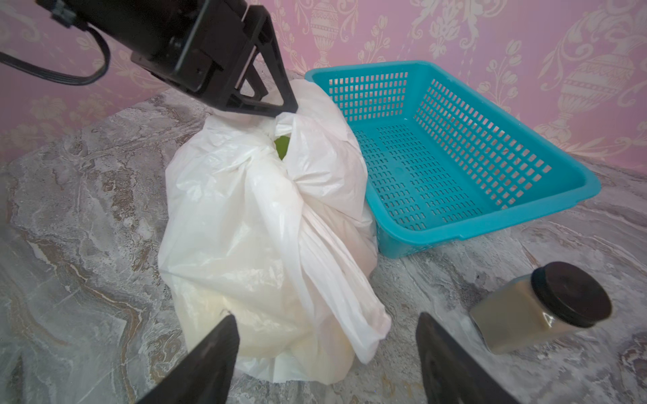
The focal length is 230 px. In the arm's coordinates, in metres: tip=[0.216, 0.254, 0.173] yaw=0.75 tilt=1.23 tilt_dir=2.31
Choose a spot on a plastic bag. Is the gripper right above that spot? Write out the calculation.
Plastic bag: pixel (225, 247)
Spot straight below the gripper: (320, 374)
Error right in the image: about -0.072 m
Error up in the image: about 0.063 m
Image right, in the arm's axes = (cos(yaw), sin(yaw)) = (cos(0.75), sin(0.75)) = (0.732, 0.682)
Image up, in the arm's axes = (-sin(yaw), cos(yaw)) = (-0.682, 0.732)
Move = error right * image right + error up * image up = -0.072 * (0.732, 0.682) + 0.063 * (-0.682, 0.732) = (-0.096, -0.003) m
Goal = tip + move = (0.216, 0.254) + (-0.096, -0.003) = (0.120, 0.251) m
Distance to move = sqrt((-0.096)^2 + (-0.003)^2) = 0.096 m
Lined up (within 0.02 m)? 0.096 >= 0.02, so no
